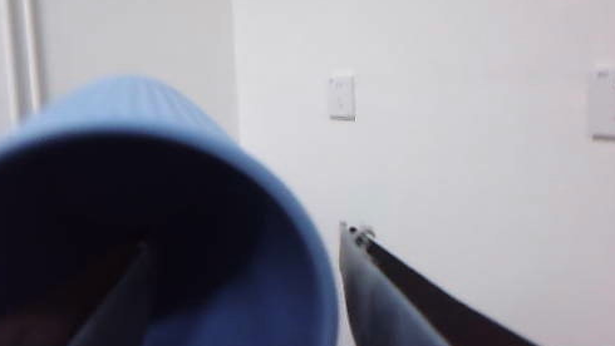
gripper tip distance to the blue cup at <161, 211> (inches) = 2
